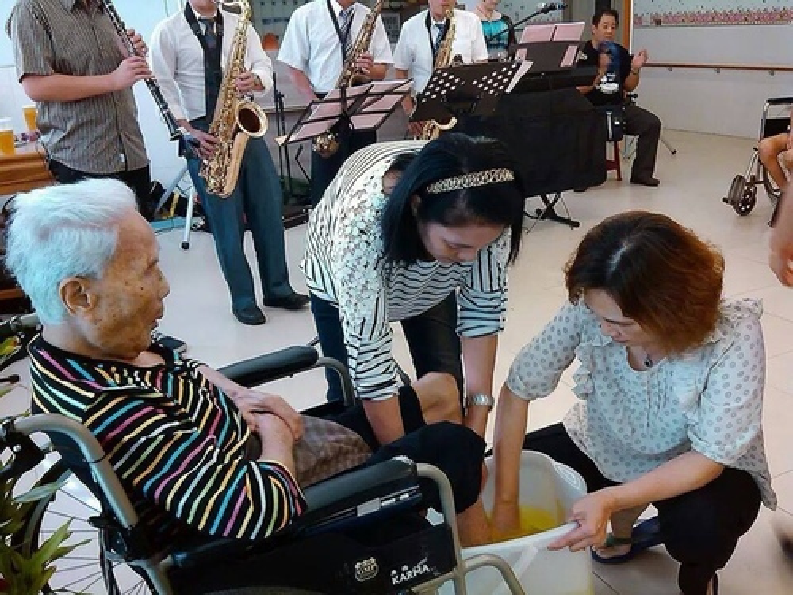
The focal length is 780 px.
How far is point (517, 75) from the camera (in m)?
3.56
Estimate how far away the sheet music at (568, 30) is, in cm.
437.1
